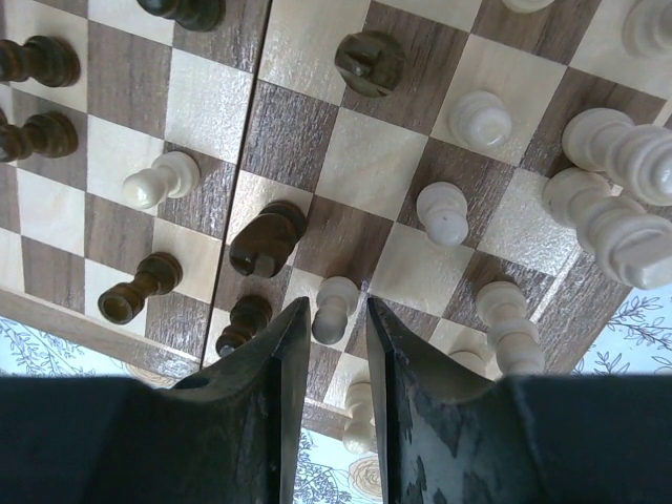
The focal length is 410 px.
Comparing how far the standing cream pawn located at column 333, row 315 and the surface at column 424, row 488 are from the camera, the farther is the standing cream pawn located at column 333, row 315.
